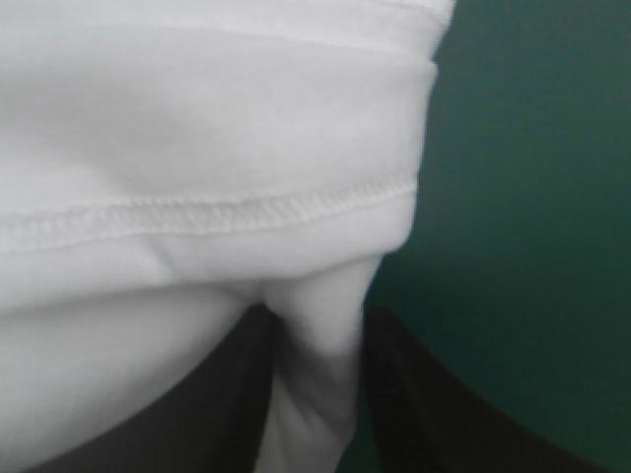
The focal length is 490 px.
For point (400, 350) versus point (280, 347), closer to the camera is point (400, 350).
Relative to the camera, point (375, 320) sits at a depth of 110 mm.
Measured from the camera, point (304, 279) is 105 mm away.
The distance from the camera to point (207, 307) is 111 mm.
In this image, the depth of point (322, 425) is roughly 124 mm.
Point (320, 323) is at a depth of 109 mm.
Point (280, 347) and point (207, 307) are 21 mm apart.
